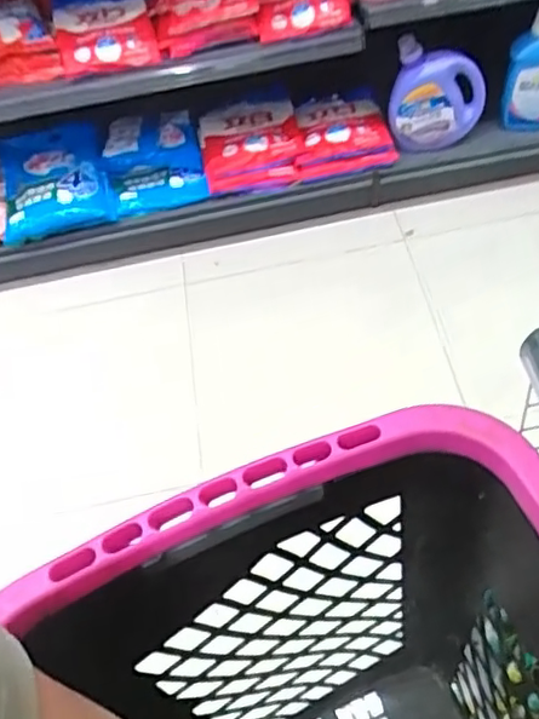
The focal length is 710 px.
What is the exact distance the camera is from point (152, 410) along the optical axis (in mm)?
2055

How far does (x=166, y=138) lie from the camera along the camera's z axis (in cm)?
192.7

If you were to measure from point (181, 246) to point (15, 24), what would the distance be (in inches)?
26.23

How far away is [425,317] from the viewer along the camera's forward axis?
203.2cm

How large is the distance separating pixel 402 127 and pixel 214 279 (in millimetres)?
612

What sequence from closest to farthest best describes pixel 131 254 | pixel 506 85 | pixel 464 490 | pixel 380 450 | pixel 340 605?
pixel 380 450 → pixel 464 490 → pixel 340 605 → pixel 506 85 → pixel 131 254

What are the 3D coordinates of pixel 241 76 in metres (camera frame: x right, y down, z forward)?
(-0.061, -0.649, 1.650)

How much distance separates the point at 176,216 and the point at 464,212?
79.0 centimetres

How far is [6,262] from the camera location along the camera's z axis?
72.73 inches

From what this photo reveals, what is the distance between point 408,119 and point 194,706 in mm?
1506

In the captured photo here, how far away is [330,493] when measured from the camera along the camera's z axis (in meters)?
0.47

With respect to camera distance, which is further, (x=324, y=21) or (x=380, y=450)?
(x=324, y=21)

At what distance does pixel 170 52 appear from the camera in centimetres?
159.2

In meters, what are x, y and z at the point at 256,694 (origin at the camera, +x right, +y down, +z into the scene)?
(-0.012, 0.317, 0.663)

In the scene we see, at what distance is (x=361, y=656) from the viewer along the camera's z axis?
698 millimetres

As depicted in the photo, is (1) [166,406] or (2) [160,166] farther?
(1) [166,406]

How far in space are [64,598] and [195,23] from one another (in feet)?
4.68

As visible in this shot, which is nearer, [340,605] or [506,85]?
[340,605]

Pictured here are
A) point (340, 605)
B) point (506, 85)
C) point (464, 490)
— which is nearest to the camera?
point (464, 490)

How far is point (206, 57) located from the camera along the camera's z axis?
1.61 metres

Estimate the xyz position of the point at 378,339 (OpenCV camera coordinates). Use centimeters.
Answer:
(32.4, -5.8, 206.4)

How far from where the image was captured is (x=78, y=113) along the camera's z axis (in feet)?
5.22

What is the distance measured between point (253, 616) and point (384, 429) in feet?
0.69
